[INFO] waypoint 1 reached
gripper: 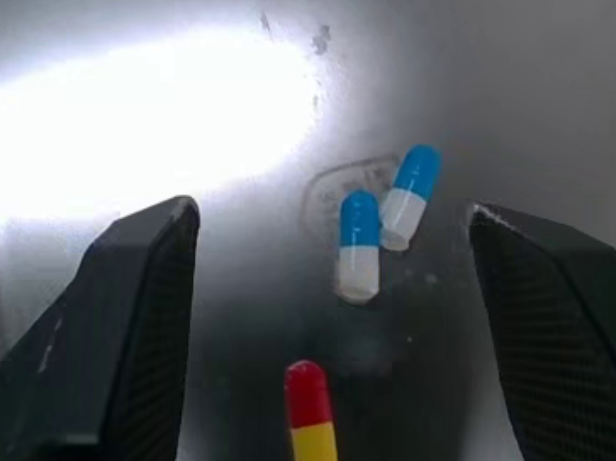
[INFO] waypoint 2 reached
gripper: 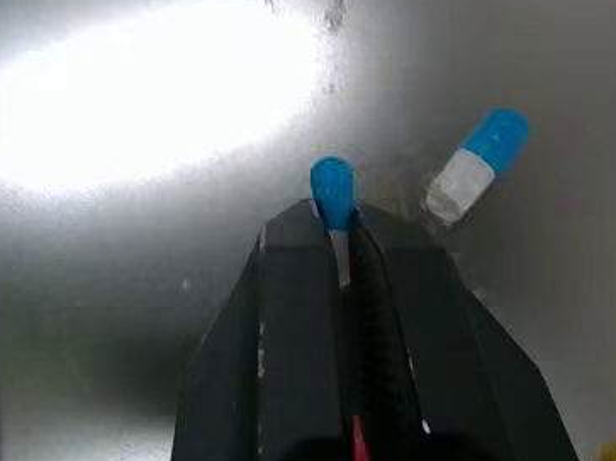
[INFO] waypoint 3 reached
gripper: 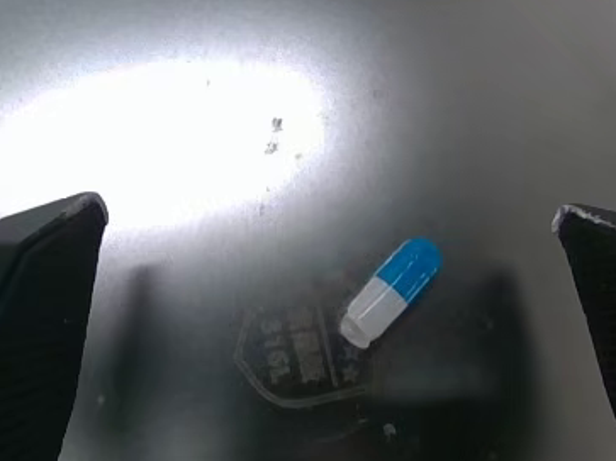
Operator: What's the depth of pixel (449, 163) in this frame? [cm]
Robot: Roughly 12.3 centimetres
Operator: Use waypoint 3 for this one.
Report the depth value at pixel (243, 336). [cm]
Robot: Roughly 11.3 centimetres
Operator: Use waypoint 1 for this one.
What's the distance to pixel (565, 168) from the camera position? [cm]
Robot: Roughly 13.6 centimetres
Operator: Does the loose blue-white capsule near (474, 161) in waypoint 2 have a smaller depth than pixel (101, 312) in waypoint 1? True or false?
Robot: False
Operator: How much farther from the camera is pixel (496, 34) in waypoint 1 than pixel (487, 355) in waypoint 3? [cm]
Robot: 2.5 centimetres
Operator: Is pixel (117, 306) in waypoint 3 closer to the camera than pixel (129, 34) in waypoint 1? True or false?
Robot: True
